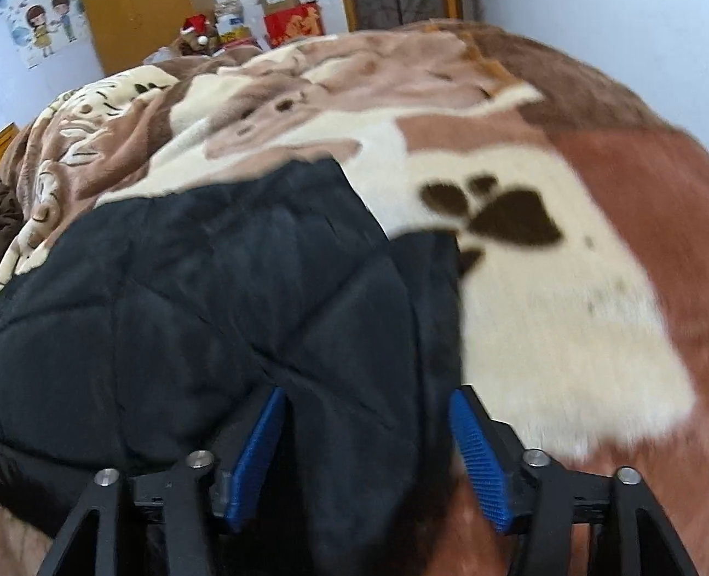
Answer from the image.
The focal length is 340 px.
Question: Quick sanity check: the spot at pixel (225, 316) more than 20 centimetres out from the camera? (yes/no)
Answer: No

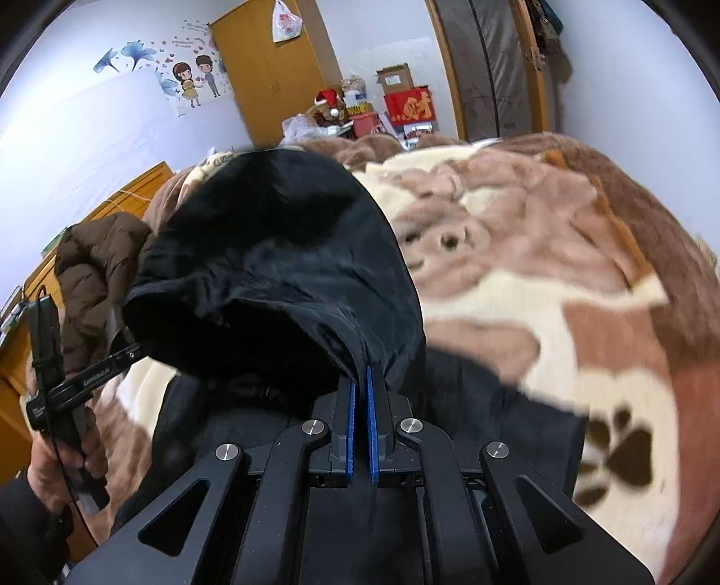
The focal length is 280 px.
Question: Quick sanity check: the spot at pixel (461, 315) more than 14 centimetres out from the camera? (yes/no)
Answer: Yes

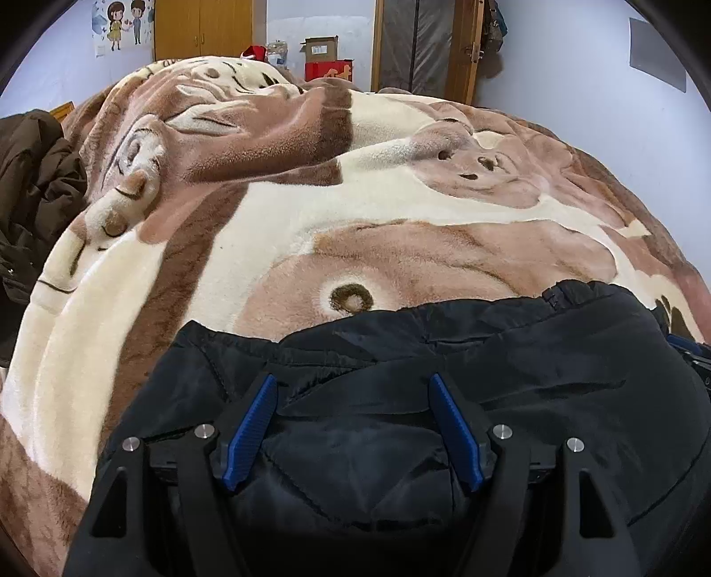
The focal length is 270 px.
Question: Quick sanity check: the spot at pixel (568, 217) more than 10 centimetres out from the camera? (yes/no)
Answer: Yes

